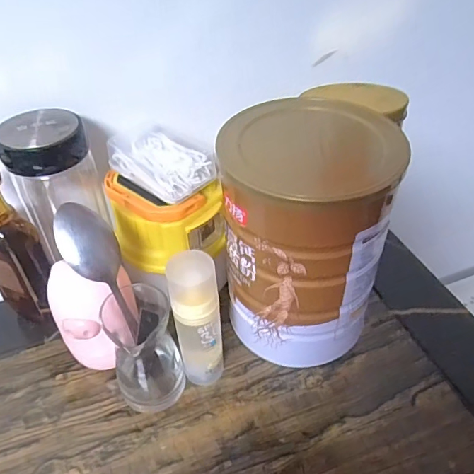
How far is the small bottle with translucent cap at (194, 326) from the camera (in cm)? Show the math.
Edge pixels: (187, 250), (210, 385)
Physical size ≈ 10.5 cm
Size in pixels = √((210 − 187)² + (385 − 250)²) = 137 px
Focal length ≈ 450 px
Depth = focal length × physical size ÷ size in pixels = 450 × 10.5 ÷ 137 = 34.5 cm
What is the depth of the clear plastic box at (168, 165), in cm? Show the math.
Edge pixels: (117, 134), (203, 187)
Physical size ≈ 8.4 cm
Size in pixels = √((203 − 117)² + (187 − 134)²) = 101 px
Depth = focal length × physical size ÷ size in pixels = 450 × 8.4 ÷ 101 = 37.4 cm
